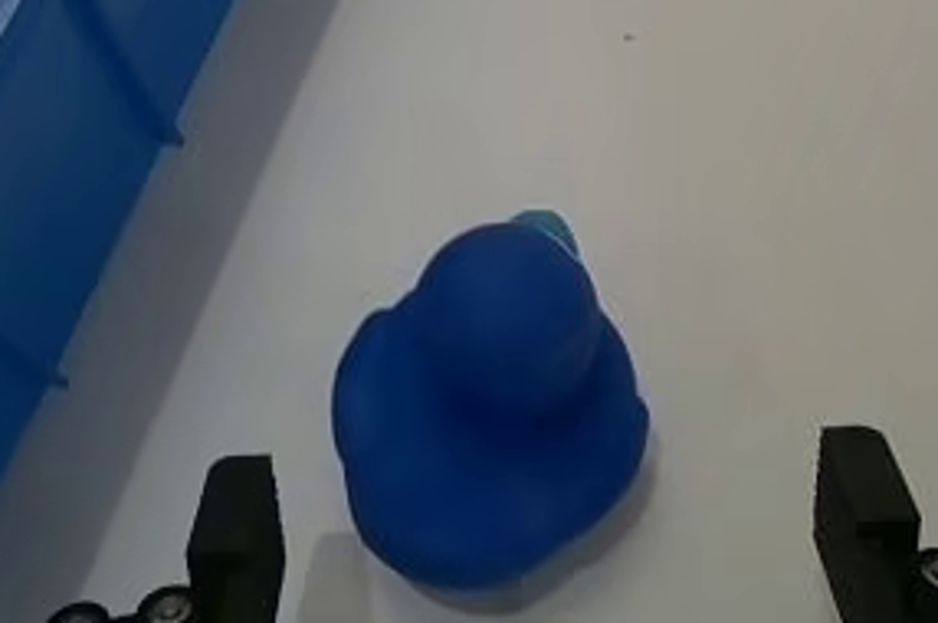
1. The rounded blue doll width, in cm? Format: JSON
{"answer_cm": 4.5}
